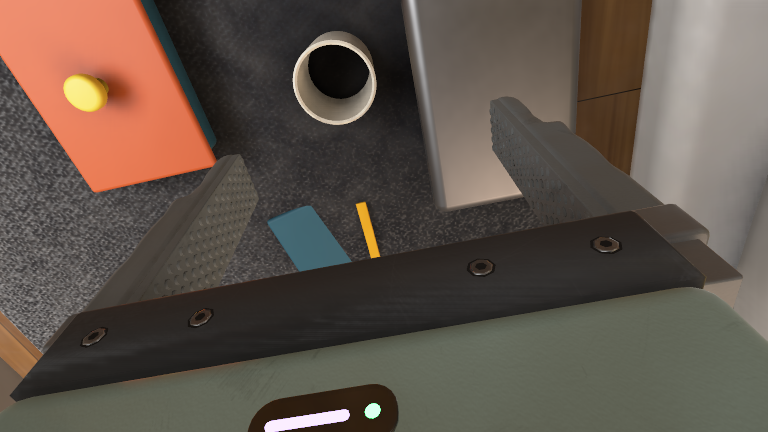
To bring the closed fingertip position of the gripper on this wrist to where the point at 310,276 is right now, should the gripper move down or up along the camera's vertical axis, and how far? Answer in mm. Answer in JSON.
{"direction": "down", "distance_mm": 40}

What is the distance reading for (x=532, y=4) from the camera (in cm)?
31.3

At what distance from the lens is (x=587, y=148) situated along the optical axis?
11.8cm

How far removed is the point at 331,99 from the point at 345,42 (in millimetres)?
86

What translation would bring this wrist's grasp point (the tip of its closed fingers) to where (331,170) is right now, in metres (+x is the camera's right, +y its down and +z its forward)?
(-0.051, -0.022, 0.270)

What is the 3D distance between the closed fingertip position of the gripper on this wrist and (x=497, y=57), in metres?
0.206

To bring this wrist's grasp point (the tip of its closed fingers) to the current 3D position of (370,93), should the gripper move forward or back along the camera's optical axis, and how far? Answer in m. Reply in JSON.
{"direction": "forward", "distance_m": 0.172}

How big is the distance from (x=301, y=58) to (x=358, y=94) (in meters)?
0.085

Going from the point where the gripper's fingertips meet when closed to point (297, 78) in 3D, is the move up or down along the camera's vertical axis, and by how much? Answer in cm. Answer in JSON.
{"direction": "up", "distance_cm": 8.6}

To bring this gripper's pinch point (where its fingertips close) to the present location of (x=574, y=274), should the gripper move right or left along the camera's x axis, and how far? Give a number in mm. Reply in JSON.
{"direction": "right", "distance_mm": 37}

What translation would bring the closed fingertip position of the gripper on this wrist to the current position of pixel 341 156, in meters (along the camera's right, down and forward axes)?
(-0.039, -0.036, 0.262)

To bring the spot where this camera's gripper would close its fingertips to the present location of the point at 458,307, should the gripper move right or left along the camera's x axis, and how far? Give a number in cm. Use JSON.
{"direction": "right", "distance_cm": 1.9}

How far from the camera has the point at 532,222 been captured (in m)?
0.501

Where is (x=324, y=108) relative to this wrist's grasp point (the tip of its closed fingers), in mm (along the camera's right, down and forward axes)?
(-48, -71, 196)

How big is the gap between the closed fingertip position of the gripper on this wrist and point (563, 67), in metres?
0.240

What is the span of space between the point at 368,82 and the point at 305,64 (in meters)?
0.060

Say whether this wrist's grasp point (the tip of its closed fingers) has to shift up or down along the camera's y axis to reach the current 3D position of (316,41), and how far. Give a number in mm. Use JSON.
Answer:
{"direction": "up", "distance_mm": 117}

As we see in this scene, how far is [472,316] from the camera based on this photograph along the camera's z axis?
0.061 meters

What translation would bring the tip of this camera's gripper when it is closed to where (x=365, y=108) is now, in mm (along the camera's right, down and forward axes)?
(-9, -65, 172)

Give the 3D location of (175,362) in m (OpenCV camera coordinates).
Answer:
(-0.033, 0.023, 0.065)
